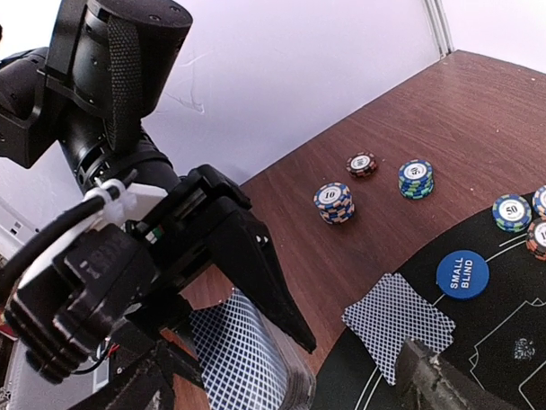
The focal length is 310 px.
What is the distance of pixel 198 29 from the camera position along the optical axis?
0.418 m

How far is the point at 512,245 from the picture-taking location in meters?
0.214

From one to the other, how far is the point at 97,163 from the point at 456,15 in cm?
64.6

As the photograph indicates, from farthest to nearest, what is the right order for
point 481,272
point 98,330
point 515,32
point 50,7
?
point 515,32 → point 50,7 → point 481,272 → point 98,330

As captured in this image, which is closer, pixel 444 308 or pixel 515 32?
pixel 444 308

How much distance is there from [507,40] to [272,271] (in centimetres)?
56.4

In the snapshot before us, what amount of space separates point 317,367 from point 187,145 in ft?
1.361

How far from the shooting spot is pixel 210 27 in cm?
42.1

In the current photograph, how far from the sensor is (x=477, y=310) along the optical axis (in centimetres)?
19.9

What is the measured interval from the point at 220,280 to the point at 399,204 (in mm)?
237

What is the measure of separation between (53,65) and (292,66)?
1.413ft

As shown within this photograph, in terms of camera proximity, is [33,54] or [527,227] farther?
[527,227]

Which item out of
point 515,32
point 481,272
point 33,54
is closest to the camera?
point 33,54

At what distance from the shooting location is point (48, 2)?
30.6 centimetres

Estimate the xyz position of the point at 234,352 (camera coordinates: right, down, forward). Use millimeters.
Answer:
(-19, 70, 134)

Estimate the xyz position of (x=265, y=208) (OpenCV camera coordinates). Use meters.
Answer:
(-0.011, 0.004, 0.438)

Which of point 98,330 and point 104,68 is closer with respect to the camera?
point 98,330

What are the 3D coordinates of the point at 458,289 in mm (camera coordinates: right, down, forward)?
(156, 72, 218)

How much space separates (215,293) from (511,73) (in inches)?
22.36

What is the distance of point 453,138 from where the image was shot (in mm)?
343

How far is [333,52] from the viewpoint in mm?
496

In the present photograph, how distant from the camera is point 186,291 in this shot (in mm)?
395

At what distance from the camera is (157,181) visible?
0.152m
